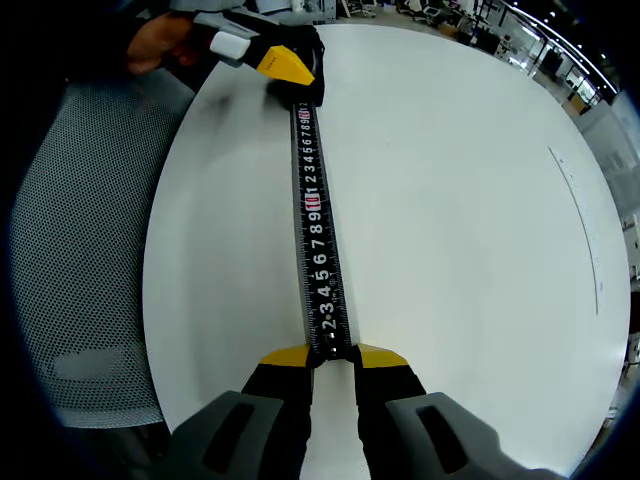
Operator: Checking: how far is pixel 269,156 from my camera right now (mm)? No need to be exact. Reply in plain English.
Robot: It's roughly 170 mm from the lens.
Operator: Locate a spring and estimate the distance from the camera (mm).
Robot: I can't spot any spring.
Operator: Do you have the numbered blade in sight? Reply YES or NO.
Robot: YES
